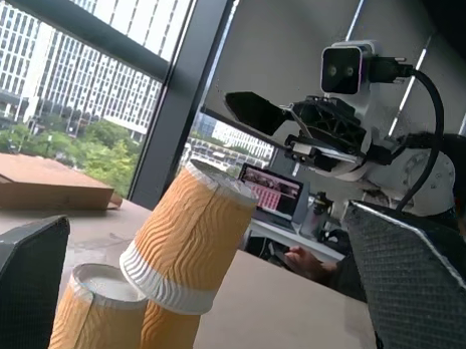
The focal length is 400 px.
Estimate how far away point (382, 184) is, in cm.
40.4
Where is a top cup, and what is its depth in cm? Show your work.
Pixel: (191, 239)
Edge pixels: (149, 217), (231, 258)
Apparent size = sqrt((231 - 149)^2 + (258 - 217)^2) = 92 px
Actual size: about 6.5 cm
Distance from the camera = focal length * actual size / apparent size = 400 * 6.5 / 92 = 28.3 cm
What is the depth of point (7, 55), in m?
1.13
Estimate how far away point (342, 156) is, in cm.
38.4
